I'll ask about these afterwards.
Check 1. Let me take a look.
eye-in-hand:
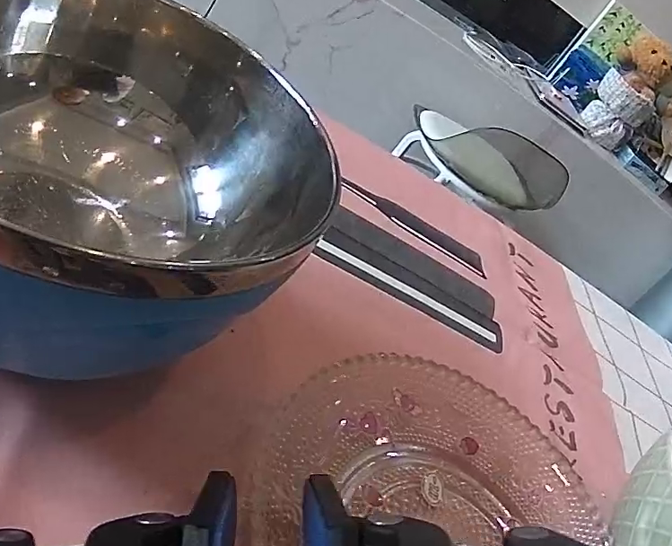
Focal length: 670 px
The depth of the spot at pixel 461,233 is 37.6 centimetres.
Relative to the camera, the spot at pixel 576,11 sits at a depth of 139.7 centimetres.
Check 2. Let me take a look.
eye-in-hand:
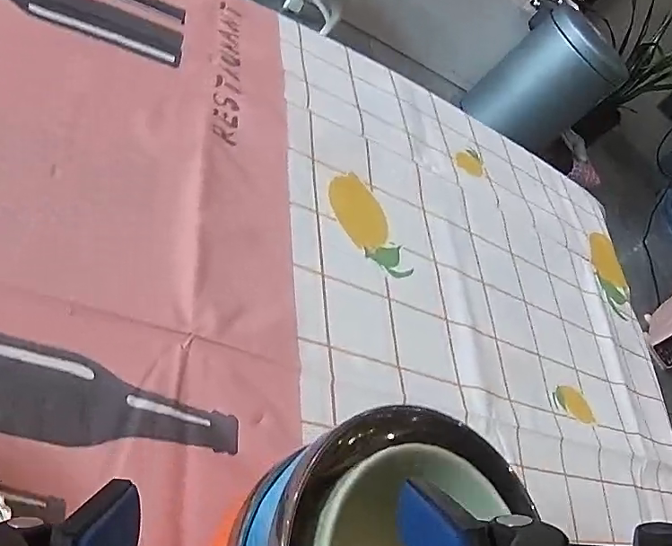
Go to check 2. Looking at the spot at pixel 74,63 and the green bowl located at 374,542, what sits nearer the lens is the green bowl located at 374,542.
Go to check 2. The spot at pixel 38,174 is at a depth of 29.3 centimetres.
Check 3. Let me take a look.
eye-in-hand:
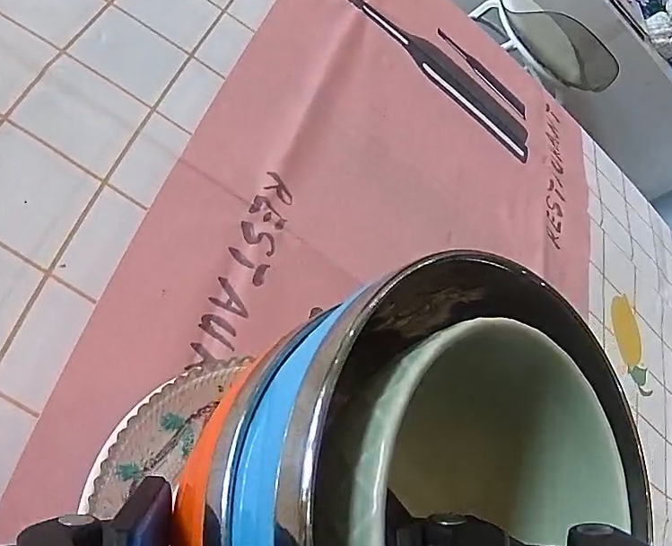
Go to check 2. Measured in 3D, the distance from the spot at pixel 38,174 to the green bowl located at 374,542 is 22.6 centimetres.
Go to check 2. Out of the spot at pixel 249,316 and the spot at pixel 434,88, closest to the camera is the spot at pixel 249,316.
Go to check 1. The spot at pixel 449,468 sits 21.5 centimetres from the camera.
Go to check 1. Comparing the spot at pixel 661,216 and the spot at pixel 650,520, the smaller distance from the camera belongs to the spot at pixel 650,520.
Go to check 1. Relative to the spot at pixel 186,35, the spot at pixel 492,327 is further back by 13.0 centimetres.
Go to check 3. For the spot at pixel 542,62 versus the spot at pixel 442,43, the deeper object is the spot at pixel 542,62.
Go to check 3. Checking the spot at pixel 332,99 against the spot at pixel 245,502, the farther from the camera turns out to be the spot at pixel 332,99.
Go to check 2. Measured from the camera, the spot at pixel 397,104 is 54.5 centimetres away.
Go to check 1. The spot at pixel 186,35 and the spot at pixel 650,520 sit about 21.4 centimetres from each other.
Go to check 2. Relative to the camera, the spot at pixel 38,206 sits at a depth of 28.3 centimetres.
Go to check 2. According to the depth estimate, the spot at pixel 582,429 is 45.1 centimetres from the camera.
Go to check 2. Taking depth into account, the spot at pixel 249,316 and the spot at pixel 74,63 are 17.7 centimetres apart.
